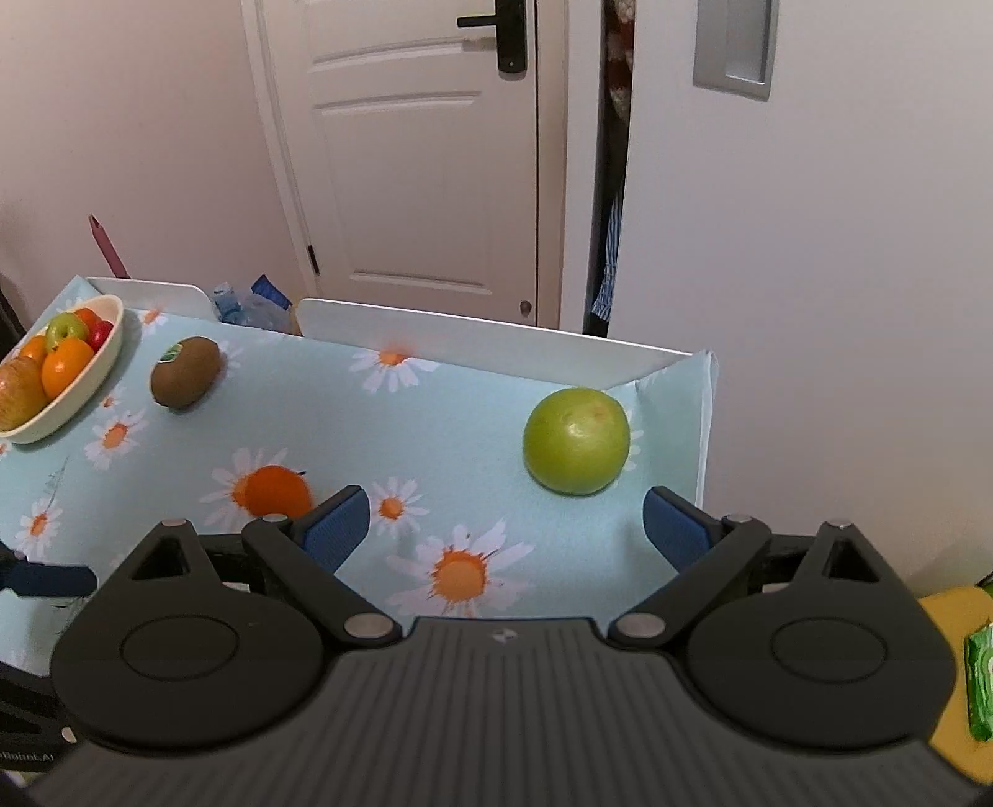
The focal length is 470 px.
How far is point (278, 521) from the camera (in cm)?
9.1
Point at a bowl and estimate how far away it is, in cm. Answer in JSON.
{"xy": [108, 306], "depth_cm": 35.2}
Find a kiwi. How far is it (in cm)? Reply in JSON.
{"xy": [187, 368], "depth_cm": 27.0}
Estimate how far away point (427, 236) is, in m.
1.281
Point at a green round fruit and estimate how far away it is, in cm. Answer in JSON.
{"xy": [577, 435], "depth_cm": 20.9}
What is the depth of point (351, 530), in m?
0.118
